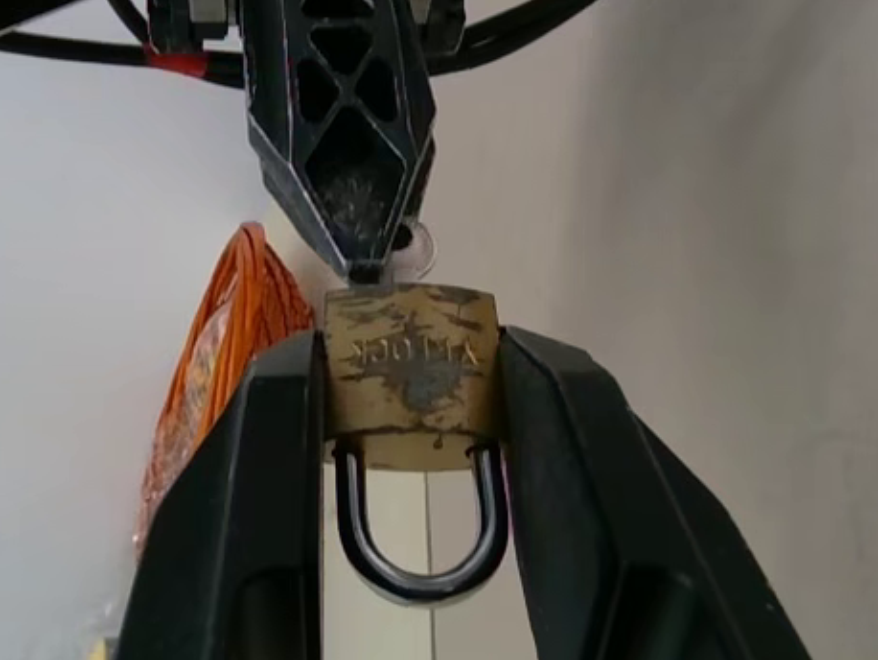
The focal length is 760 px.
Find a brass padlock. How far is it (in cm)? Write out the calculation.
Position in the image: (409, 348)
Edge pixels: (412, 284), (412, 471)
Size in the image = 471 - 284 = 187 px
Real size ≈ 2.5 cm
Depth = focal length · real size / size in the image = 760 · 2.5 / 187 = 10.2 cm
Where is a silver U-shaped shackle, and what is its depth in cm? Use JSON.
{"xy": [409, 588], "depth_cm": 8.8}
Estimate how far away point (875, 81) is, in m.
0.189
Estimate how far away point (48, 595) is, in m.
0.578
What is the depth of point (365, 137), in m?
0.111
